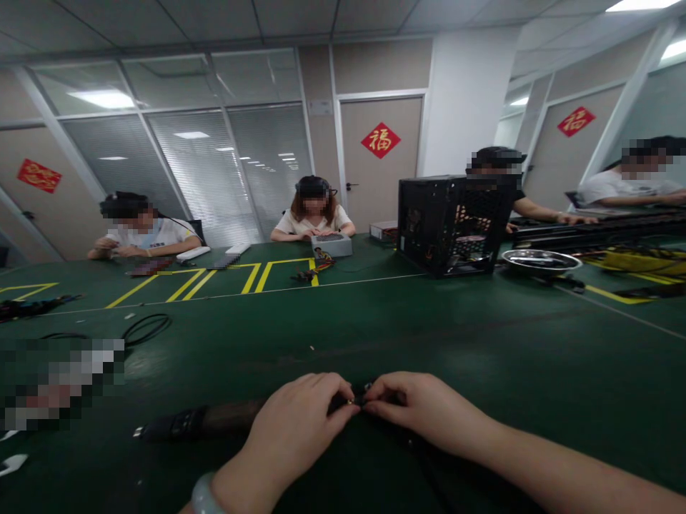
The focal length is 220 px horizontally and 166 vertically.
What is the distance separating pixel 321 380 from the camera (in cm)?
27.3

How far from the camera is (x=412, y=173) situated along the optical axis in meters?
2.850

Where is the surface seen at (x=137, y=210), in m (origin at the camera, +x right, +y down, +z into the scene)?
(-1.120, -0.337, 1.089)

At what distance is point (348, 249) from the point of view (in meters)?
0.887

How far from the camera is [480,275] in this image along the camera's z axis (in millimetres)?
685

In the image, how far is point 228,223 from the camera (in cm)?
400.6

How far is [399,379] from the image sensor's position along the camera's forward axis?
28.7 centimetres

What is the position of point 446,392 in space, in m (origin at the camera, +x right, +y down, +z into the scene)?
(0.113, 0.201, 0.261)

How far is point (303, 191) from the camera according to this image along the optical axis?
1162mm

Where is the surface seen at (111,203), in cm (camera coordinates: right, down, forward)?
(-117.7, -36.2, 100.3)

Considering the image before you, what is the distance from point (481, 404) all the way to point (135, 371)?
58.3cm

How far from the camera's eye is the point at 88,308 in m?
0.588

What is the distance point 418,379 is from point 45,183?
4.521 meters

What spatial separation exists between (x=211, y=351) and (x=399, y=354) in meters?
0.354

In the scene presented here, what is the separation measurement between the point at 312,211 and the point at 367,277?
735mm

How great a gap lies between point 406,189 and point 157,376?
2.807ft

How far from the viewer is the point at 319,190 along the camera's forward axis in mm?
1173

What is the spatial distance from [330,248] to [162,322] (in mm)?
581
